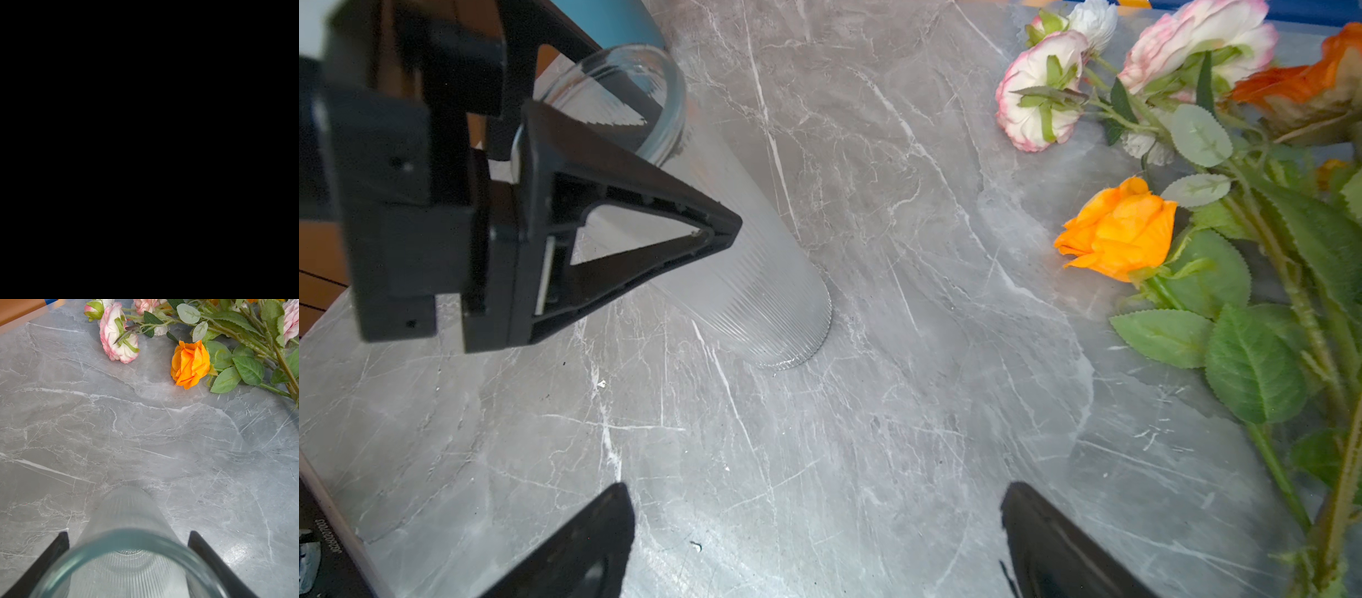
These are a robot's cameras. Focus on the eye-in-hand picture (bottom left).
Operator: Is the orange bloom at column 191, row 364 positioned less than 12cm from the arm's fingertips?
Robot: No.
